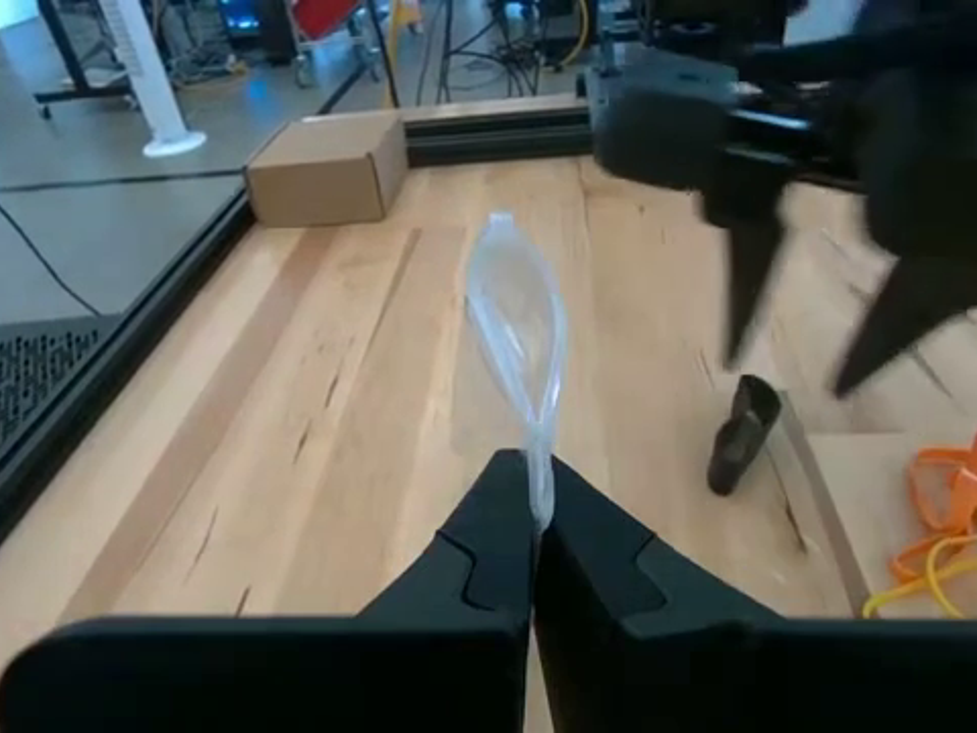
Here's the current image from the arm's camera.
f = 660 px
**Question:** What's the distance to the cardboard box from the camera position in cm?
**Answer:** 49.8

**Question:** What's the cardboard box's width in cm?
**Answer:** 13.1

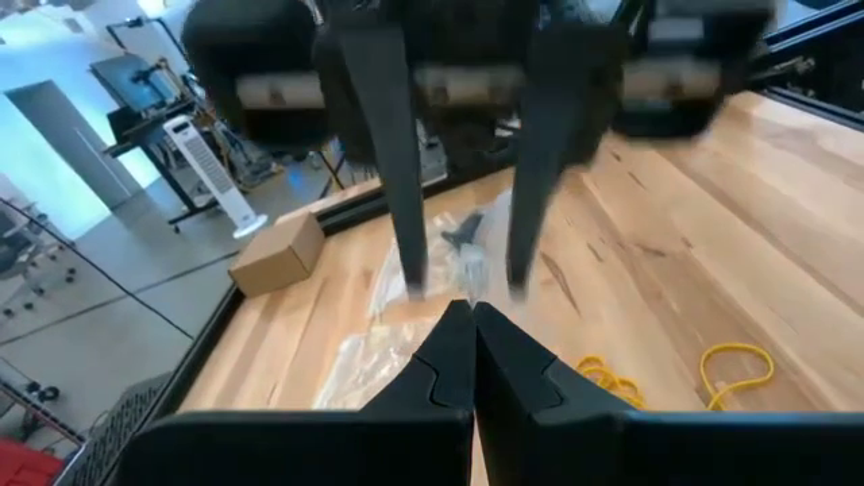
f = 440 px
**Question:** What's the distance to the cardboard box from the camera position in cm?
**Answer:** 59.2

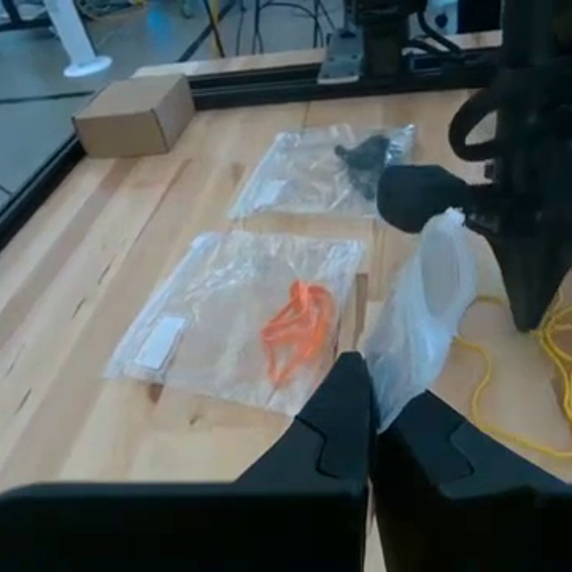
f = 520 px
**Question:** What's the distance to the cardboard box from the camera position in cm?
**Answer:** 57.5

